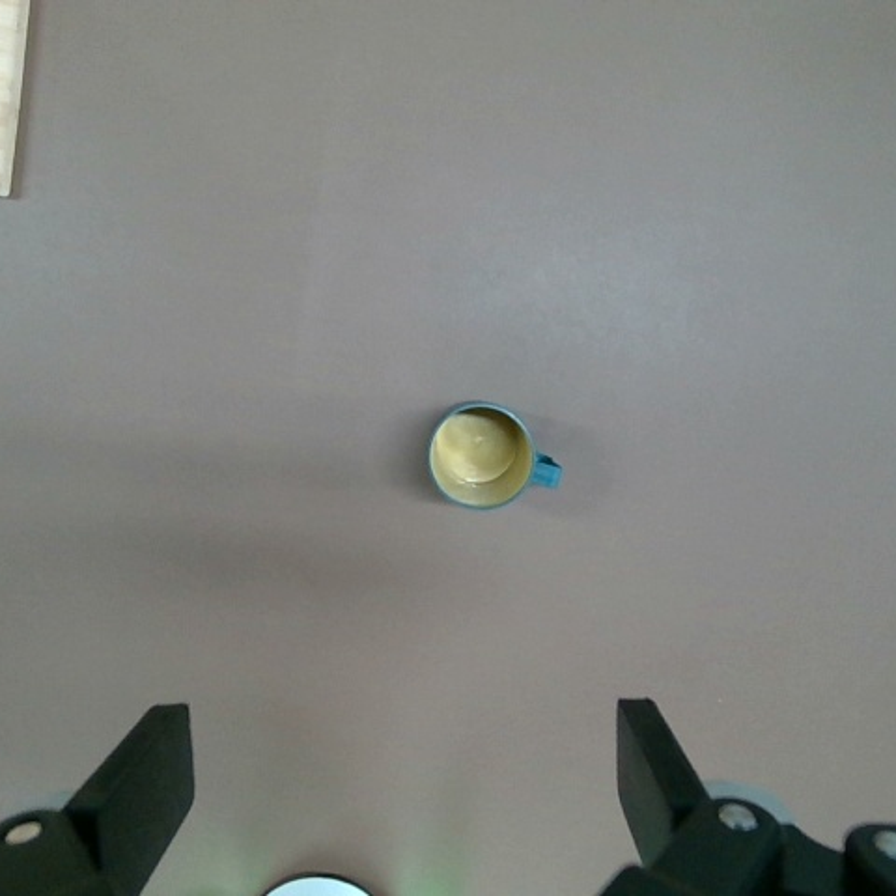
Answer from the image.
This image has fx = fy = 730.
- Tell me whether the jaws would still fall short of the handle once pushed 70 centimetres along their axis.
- No
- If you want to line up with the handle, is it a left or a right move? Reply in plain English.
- Relative to my fingers, the handle is on my right.
